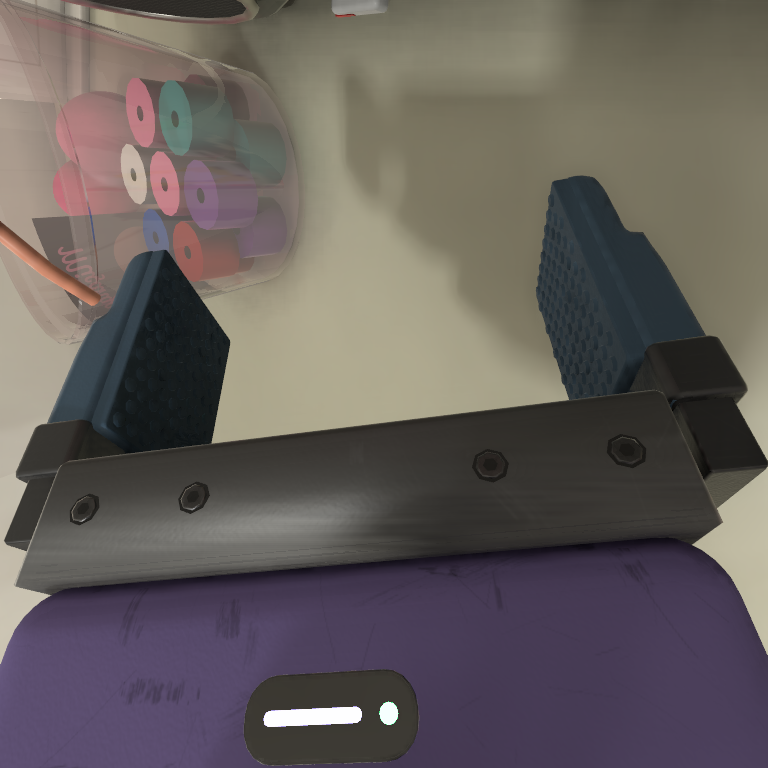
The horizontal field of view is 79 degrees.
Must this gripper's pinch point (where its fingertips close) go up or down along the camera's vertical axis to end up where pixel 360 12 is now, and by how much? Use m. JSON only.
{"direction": "up", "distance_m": 0.097}

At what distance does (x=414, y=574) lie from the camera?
5.8cm

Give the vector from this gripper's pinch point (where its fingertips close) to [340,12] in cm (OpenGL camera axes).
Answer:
(-1.0, 10.0, -3.5)

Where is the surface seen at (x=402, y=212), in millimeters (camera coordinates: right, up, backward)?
(9, 84, -228)

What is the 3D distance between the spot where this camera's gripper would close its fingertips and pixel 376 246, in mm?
125

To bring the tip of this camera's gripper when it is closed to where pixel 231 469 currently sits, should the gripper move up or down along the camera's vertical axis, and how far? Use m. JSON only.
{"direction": "down", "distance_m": 0.043}

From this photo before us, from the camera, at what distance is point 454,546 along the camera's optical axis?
0.191 feet

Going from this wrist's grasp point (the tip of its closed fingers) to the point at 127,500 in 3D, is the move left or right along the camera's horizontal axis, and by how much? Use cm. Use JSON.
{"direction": "left", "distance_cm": 3.4}

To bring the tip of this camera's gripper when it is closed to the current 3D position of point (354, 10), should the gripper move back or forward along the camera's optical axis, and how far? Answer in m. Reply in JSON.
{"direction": "forward", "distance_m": 0.031}

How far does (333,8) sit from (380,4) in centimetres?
2.1

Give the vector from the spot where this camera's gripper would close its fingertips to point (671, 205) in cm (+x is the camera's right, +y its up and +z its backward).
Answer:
(10.2, 2.9, -2.8)

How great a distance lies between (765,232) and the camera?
0.142m

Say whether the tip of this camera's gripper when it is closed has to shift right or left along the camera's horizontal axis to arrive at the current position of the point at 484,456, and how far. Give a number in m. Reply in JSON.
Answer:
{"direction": "right", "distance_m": 0.019}

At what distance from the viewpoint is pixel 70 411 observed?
3.57 inches

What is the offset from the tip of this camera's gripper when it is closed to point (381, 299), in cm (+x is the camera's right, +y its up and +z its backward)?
(0.4, 1.6, -12.7)

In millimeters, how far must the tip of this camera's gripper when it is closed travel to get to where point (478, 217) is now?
98

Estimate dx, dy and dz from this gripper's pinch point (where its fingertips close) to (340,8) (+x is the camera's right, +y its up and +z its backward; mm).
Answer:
(-10, 100, -34)

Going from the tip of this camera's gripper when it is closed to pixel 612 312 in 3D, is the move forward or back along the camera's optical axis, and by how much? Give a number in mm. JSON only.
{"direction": "back", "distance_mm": 45}
